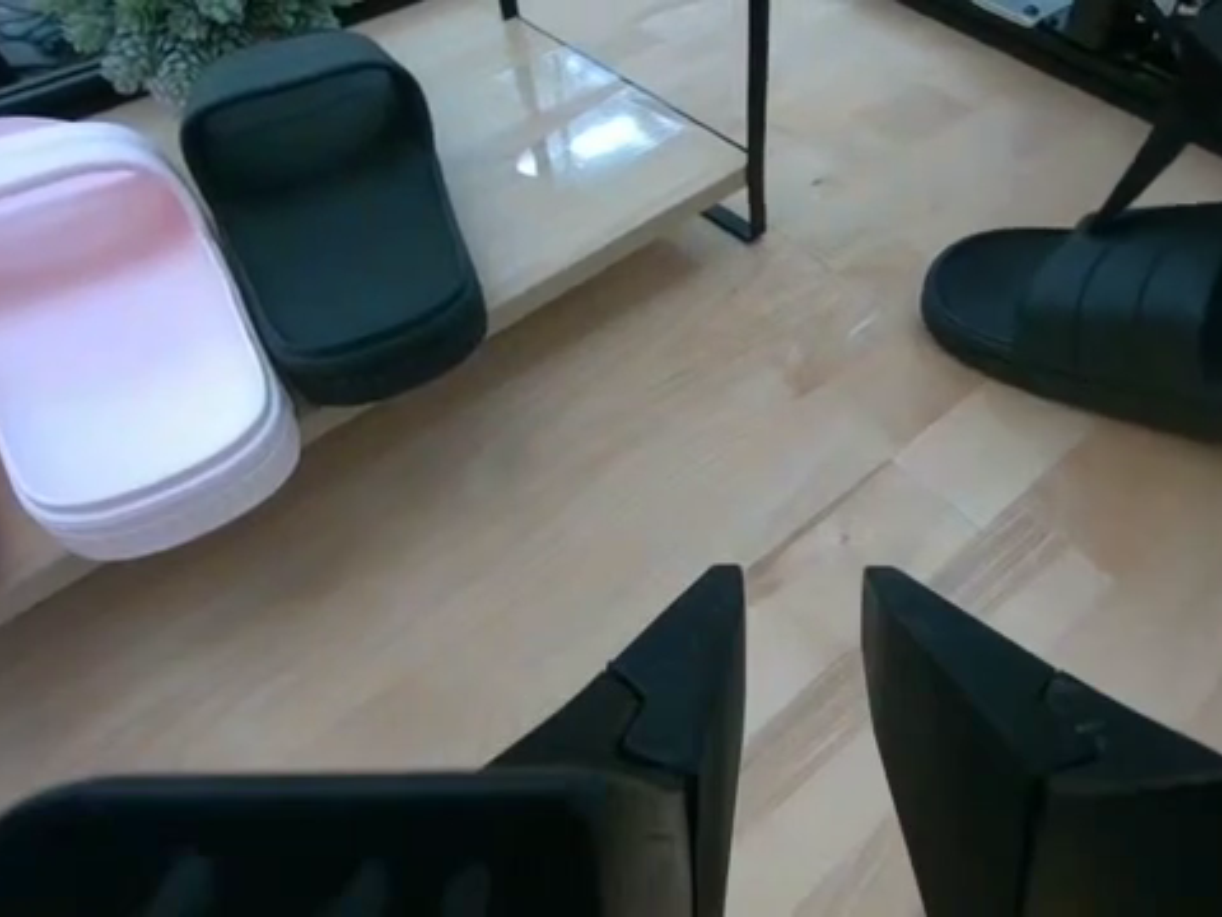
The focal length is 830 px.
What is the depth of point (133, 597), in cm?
29.9
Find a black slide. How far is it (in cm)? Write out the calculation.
Location: (306, 131)
Opposite edges: (230, 259), (439, 172)
Size in the image = sqrt((439 - 230)^2 + (259 - 172)^2) = 226 px
Actual size: about 8.5 cm
Distance = focal length * actual size / size in the image = 830 * 8.5 / 226 = 31.2 cm
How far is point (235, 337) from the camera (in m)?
0.28
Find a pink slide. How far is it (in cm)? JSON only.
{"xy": [75, 289], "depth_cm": 28.9}
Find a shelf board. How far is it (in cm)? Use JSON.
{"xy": [584, 166], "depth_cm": 38.3}
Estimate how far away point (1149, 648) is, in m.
0.29
